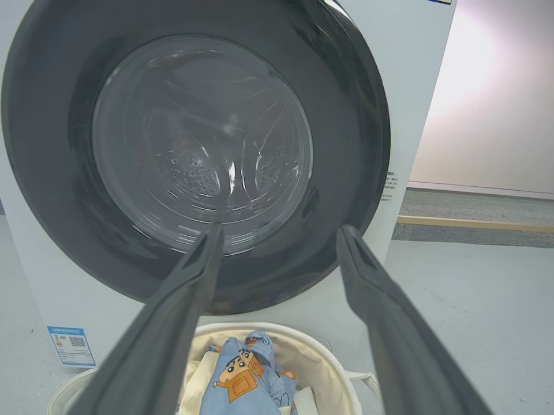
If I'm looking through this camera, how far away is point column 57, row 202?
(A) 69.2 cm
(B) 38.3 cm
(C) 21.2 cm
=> (B) 38.3 cm
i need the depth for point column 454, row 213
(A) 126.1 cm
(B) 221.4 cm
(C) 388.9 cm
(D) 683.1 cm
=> (A) 126.1 cm
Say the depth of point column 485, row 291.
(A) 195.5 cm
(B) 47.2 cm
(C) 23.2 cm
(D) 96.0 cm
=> (D) 96.0 cm
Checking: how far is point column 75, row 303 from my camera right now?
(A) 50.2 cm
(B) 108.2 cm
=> (A) 50.2 cm
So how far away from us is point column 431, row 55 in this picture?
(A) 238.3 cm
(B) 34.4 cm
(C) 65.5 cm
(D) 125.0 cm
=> (B) 34.4 cm
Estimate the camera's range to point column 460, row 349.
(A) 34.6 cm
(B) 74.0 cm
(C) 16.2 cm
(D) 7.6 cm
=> (B) 74.0 cm
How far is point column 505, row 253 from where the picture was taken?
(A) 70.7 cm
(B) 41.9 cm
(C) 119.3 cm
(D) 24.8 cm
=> (C) 119.3 cm
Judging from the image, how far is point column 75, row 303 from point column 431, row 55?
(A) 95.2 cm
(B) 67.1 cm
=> (B) 67.1 cm
